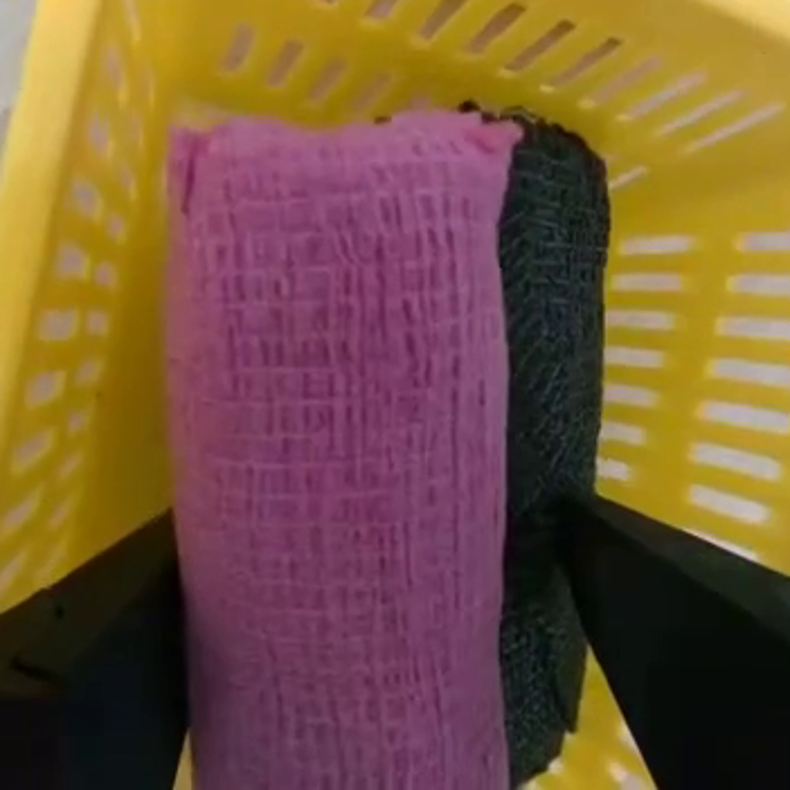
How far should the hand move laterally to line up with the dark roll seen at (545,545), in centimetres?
2.0 centimetres right
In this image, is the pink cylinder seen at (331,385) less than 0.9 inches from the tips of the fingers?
no
